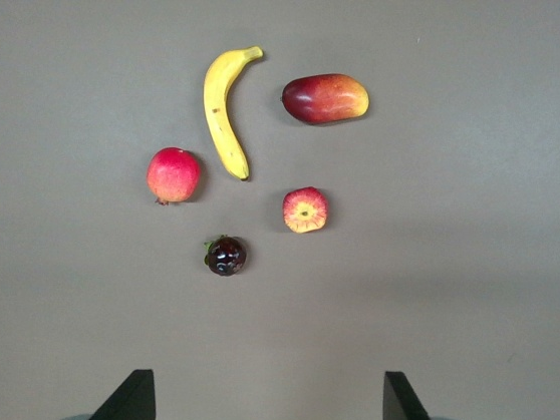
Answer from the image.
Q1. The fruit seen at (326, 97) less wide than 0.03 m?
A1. No

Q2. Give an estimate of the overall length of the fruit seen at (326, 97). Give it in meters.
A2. 0.116 m

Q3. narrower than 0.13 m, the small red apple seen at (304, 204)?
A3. Yes

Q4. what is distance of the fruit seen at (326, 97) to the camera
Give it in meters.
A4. 0.532 m

